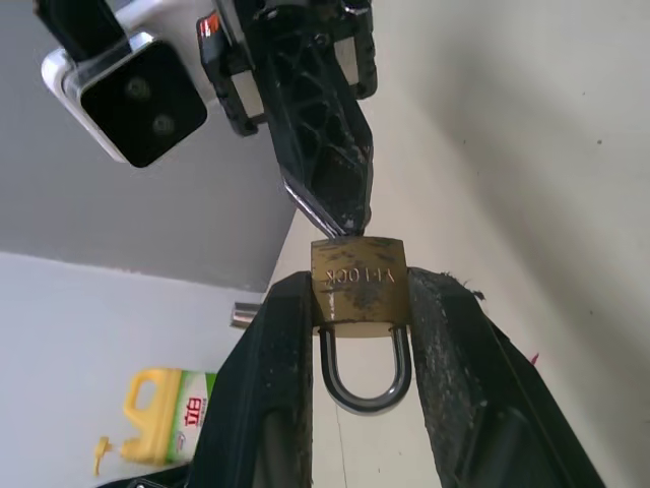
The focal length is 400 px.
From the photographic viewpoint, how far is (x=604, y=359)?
0.469 ft

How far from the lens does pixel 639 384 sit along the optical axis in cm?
13.1

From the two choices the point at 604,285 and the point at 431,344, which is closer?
the point at 431,344

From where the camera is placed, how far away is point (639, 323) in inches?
5.27

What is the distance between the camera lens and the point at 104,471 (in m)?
0.500

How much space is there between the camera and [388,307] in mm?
92

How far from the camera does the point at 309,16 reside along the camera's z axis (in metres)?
0.129

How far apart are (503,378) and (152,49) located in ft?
0.541

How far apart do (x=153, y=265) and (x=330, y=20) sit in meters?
0.711

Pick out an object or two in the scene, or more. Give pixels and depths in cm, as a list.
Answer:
- brass padlock (359, 285): 9.4 cm
- key (316, 208): 11.2 cm

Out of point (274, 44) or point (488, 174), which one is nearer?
point (274, 44)

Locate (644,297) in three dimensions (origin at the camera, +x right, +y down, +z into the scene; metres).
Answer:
(0.108, 0.017, 0.133)

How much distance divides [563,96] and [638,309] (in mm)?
102

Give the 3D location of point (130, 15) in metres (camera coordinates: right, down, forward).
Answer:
(-0.078, -0.093, 0.159)

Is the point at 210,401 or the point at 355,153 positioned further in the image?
the point at 355,153

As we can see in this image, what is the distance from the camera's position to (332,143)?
0.375 feet

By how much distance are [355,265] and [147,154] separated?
12.3 centimetres

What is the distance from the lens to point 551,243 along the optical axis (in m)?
0.173
